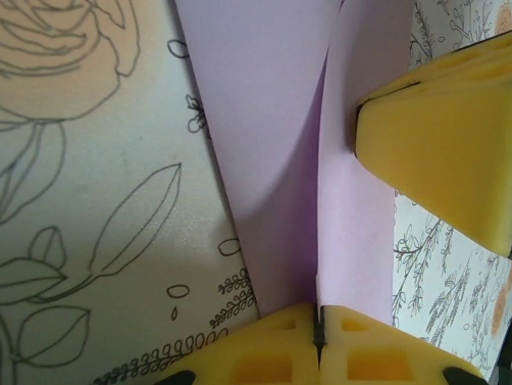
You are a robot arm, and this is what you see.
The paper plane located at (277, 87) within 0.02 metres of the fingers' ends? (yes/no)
No

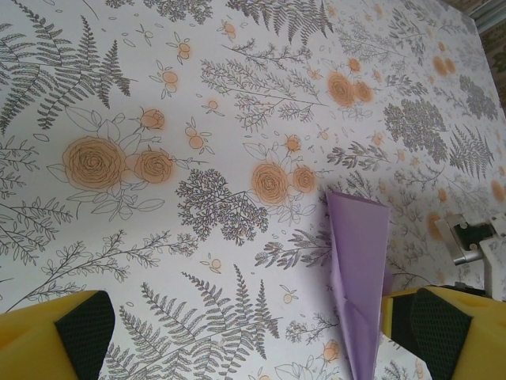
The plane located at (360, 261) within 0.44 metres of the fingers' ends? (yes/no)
Yes

